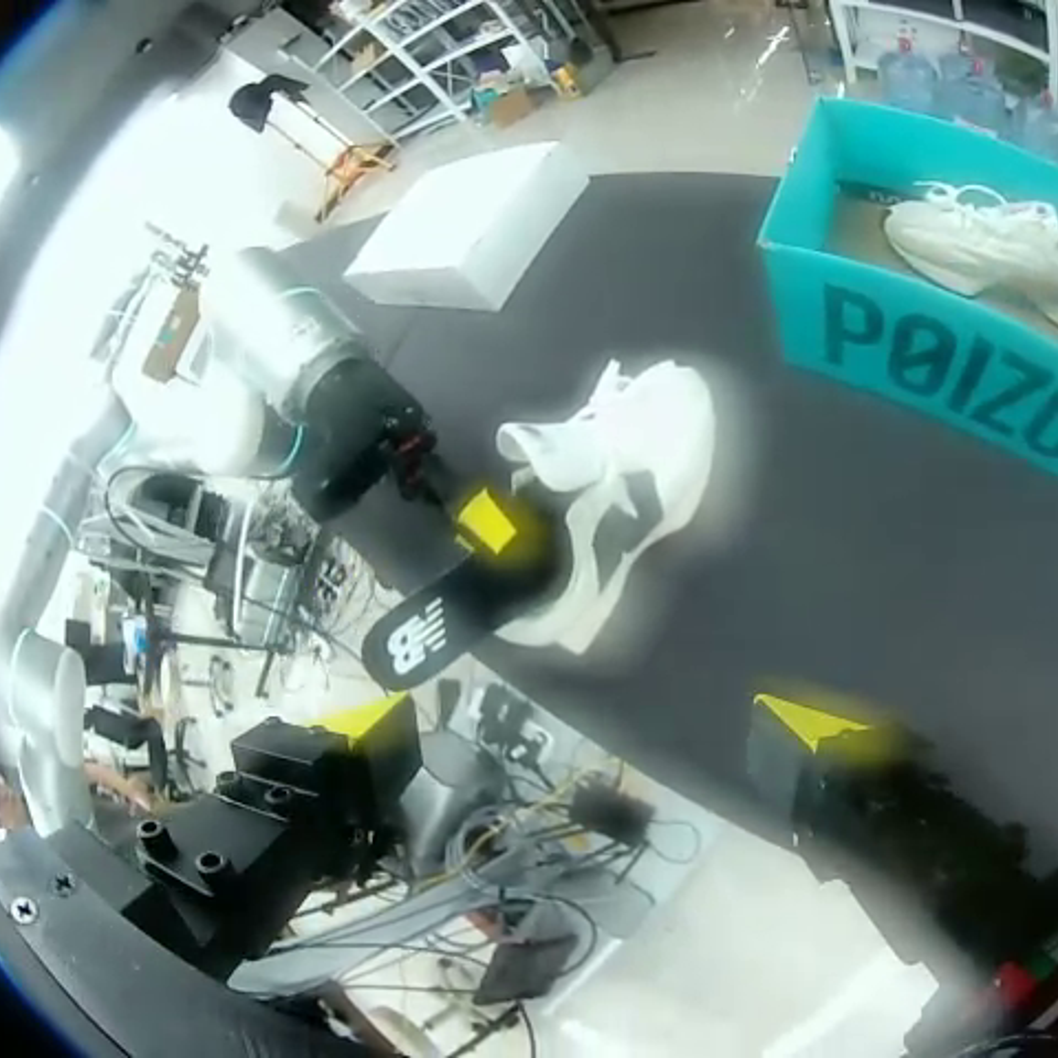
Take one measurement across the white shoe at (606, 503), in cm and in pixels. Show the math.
True size ≈ 21.7 cm
Opposite edges: (605, 371), (608, 618)
Apparent size = √((608 − 605)² + (618 − 371)²) = 247 px
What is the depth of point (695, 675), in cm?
38.2
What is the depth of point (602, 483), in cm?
35.3
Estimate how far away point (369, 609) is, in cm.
168.0
